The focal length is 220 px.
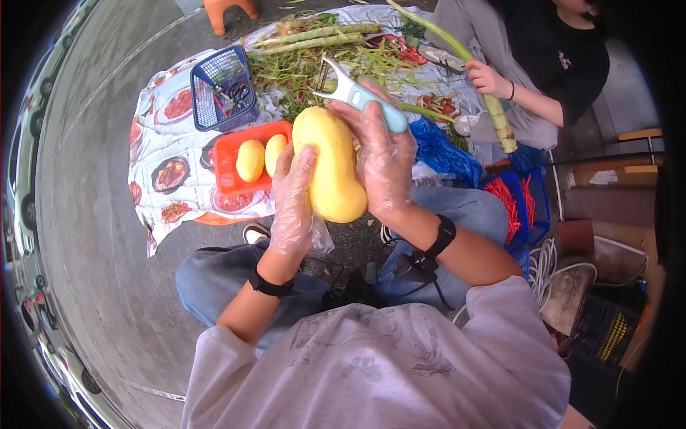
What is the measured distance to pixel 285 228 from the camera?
0.887 ft

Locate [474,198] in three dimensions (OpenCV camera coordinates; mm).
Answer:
(242, -28, 330)

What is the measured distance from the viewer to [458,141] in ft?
2.631

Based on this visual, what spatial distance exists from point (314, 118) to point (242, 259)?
11.35 inches

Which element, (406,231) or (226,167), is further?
(226,167)

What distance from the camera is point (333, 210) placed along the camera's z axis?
0.264 m

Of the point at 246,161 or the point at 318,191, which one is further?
the point at 246,161

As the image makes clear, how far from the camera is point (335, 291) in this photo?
49.3cm

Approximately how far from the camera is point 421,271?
278 millimetres

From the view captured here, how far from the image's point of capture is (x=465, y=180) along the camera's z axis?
792mm

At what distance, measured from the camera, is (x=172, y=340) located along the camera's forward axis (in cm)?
77.3

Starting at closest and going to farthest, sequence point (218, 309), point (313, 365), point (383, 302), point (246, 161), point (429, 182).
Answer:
1. point (313, 365)
2. point (218, 309)
3. point (383, 302)
4. point (246, 161)
5. point (429, 182)

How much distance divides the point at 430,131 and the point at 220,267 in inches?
32.29

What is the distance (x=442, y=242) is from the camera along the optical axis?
0.262 meters

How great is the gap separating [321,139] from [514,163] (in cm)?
105.4

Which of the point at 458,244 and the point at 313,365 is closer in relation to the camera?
the point at 313,365

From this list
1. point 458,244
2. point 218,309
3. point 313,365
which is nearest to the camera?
point 313,365

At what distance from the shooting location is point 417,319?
11.77 inches

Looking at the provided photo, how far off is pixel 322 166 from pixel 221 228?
2.310ft

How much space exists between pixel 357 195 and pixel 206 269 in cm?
28.1

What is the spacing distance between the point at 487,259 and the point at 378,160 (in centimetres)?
21.5

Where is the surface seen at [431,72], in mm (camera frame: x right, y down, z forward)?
(437, -652, 779)

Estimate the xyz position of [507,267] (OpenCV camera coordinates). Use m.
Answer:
(0.264, 0.082, 0.255)
